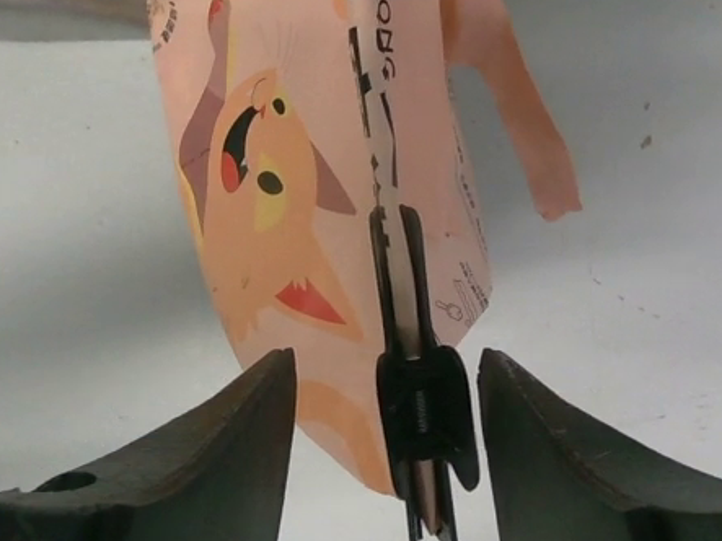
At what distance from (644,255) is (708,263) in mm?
43

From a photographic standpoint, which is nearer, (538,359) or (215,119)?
(215,119)

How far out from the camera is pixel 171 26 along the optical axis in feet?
0.80

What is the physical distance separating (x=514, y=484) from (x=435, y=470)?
0.208 feet

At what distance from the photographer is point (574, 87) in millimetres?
342

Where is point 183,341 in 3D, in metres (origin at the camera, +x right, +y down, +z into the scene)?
(-0.093, 0.037, 0.338)

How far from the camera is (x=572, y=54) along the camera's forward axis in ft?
1.11

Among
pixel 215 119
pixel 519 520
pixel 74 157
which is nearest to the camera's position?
pixel 519 520

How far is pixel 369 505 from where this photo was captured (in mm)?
367

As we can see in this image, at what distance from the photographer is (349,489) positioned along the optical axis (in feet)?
1.19

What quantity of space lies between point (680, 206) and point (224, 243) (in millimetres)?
266

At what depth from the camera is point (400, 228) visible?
0.17m

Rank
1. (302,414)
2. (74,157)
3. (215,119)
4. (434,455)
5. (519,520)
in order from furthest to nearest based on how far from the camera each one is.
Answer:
(74,157), (215,119), (302,414), (434,455), (519,520)

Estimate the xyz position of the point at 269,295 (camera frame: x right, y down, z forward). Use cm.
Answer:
(-3.1, 0.9, 22.2)

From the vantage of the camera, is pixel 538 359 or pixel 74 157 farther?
pixel 538 359

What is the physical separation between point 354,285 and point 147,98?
182 mm

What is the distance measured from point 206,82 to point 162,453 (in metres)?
0.18

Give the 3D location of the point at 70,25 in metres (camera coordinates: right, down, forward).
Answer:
(-0.133, -0.112, 0.299)

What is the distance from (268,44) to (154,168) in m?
0.13

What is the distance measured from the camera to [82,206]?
321 millimetres

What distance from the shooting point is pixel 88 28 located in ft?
0.99

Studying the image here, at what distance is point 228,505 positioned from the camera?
0.294 ft

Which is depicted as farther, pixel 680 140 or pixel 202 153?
pixel 680 140
